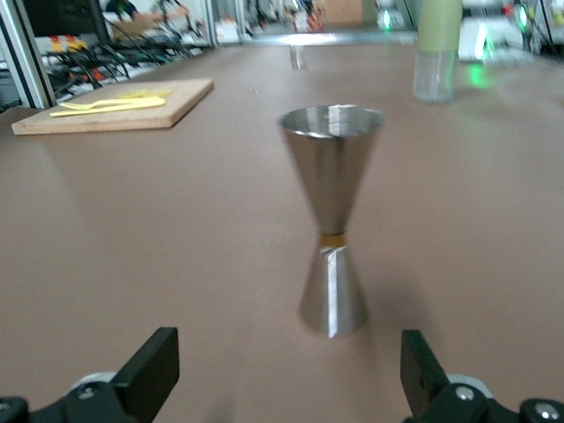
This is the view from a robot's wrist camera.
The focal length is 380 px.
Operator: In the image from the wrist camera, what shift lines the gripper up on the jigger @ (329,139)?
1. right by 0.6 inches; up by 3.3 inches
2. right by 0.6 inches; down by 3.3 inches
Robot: 1
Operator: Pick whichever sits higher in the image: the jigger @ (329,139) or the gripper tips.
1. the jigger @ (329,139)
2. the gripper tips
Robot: 1
